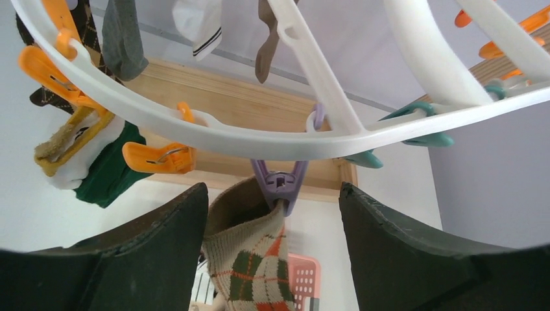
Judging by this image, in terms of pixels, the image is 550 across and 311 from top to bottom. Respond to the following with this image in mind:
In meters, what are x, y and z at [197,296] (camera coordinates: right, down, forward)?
(-0.132, 0.235, 0.464)

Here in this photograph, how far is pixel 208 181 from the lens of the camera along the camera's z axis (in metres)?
0.519

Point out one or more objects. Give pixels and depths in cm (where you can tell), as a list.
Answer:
- purple plastic clip [280,184]
- orange plastic clip [159,157]
- teal plastic clip [432,139]: 14.1 cm
- grey sock [123,39]
- plain brown sock [264,60]
- green-and-white sock [104,170]

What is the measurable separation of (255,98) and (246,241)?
1.757 ft

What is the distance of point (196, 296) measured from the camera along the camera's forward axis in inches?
18.26

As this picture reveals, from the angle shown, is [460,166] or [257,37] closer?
[257,37]

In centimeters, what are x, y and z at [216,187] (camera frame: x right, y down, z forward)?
(-11.8, 6.2, 55.4)

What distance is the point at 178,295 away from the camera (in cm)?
10.4

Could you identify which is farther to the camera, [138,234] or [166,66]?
[166,66]

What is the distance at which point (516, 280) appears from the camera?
44mm

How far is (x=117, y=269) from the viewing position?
6.4 centimetres

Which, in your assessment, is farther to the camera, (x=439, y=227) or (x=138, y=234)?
(x=439, y=227)

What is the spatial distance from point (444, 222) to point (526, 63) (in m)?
0.737

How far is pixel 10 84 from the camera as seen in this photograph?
1.590ft

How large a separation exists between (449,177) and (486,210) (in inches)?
5.52

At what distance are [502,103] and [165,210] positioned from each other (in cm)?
17.1

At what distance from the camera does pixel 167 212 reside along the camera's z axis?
0.334ft

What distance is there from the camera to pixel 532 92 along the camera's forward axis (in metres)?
0.153
